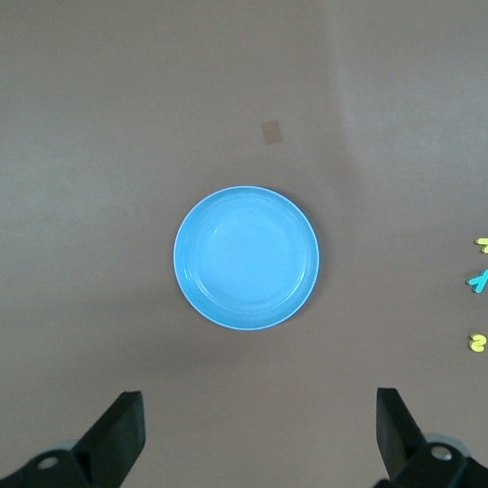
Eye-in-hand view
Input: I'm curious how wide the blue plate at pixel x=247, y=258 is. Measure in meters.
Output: 0.199
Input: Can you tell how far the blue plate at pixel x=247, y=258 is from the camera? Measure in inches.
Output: 21.8
